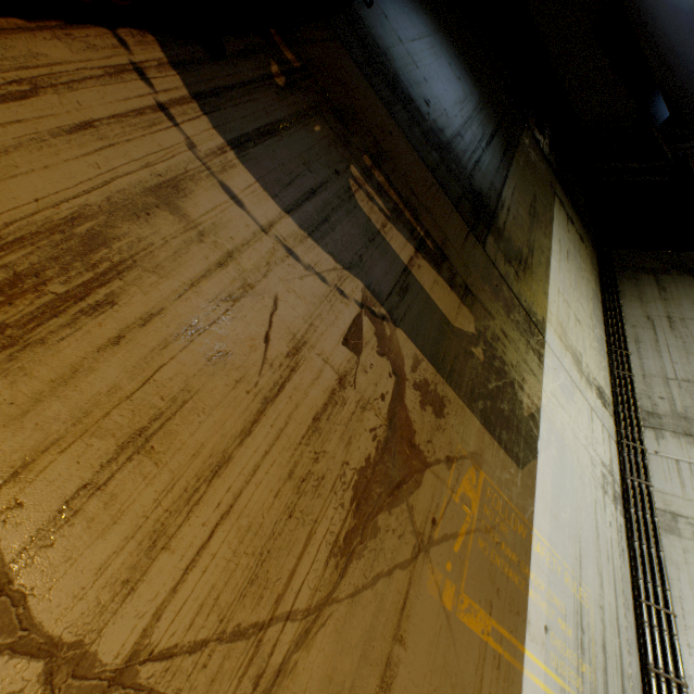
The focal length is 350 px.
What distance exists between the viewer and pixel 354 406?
1.97 metres

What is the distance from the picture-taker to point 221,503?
4.48ft

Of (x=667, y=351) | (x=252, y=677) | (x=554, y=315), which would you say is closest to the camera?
(x=252, y=677)

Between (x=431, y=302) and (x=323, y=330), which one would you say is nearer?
(x=323, y=330)

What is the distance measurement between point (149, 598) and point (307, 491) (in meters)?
0.69

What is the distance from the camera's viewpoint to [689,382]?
18.0 ft

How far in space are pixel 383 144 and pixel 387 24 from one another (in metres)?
2.20

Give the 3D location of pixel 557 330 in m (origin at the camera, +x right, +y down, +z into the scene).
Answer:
(2.89, -0.22, 4.77)

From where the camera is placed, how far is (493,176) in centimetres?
501

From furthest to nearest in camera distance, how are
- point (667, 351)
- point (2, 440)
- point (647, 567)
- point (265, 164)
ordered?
point (667, 351) > point (647, 567) > point (265, 164) > point (2, 440)

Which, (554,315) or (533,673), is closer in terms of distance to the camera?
(533,673)

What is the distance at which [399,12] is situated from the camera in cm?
450

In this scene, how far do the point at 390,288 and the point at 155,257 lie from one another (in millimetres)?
1542

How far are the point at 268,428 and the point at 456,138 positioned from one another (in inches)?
179

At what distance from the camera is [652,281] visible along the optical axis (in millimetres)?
7479

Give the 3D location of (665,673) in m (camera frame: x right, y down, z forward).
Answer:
(2.92, 3.00, 3.19)

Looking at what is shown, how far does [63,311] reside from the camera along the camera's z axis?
4.01 feet

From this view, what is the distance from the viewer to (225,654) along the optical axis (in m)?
1.23

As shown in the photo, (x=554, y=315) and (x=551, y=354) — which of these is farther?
(x=554, y=315)

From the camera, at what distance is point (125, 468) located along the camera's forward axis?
1.20 meters

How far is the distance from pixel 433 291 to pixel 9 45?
2.68 m

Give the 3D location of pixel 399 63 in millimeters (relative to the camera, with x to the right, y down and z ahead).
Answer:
(596, -3237, 3966)

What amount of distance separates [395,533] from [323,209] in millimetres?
2020
